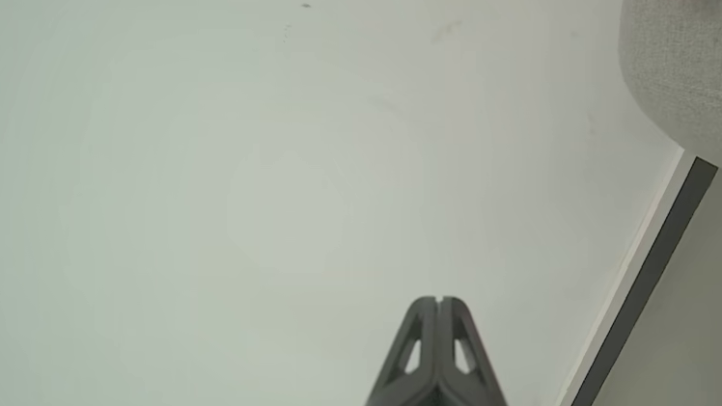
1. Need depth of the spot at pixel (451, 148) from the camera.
63.6 cm.
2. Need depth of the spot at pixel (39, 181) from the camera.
68.9 cm.
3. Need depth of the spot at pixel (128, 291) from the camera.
73.5 cm.
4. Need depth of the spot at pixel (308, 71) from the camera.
62.0 cm.
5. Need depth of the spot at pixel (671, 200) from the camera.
62.5 cm.
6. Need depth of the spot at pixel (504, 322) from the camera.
71.5 cm.
